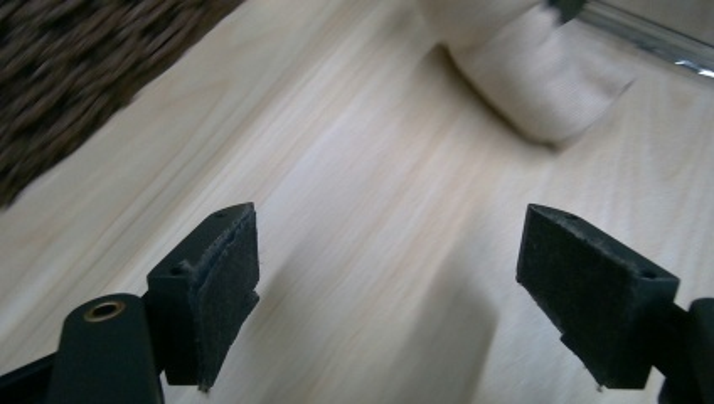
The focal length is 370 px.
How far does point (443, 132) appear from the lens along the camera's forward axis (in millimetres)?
143

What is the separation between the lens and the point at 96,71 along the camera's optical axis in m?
0.124

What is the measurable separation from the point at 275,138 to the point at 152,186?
46 millimetres

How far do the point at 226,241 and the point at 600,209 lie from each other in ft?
0.415

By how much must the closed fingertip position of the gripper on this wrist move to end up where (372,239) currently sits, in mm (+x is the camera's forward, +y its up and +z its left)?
(8, -5, 4)

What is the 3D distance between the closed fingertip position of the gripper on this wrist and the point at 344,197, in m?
0.023

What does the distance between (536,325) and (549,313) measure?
0.111ft

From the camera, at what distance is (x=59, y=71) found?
11.5 centimetres

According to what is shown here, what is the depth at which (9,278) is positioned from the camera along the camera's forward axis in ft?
0.363

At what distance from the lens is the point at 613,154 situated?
0.141 metres

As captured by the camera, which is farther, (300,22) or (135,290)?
(300,22)

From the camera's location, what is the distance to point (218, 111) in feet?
0.469

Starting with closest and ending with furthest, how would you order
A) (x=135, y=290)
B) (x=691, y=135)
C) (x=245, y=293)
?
(x=245, y=293) < (x=135, y=290) < (x=691, y=135)

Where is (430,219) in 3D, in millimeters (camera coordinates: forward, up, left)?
(126, -6, -25)

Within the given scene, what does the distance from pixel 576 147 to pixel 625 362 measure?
0.328 ft

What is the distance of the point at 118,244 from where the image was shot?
117 millimetres

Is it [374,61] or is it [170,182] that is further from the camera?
[374,61]

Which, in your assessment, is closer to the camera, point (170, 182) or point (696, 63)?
point (170, 182)

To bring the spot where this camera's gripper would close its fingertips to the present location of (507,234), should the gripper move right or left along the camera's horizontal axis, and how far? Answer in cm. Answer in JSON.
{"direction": "right", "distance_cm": 4.2}

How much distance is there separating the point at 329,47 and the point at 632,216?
5.36 inches

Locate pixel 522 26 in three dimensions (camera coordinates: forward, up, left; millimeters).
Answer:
(121, 59, -55)

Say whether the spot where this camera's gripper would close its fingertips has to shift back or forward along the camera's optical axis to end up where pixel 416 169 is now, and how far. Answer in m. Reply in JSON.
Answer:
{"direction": "forward", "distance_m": 0.021}

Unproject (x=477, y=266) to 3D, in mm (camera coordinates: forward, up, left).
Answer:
(119, -21, -39)

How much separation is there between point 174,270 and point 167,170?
0.263 ft

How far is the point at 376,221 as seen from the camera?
12.5cm

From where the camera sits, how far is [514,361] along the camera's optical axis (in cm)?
10.6

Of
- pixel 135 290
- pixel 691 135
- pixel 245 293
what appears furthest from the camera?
pixel 691 135
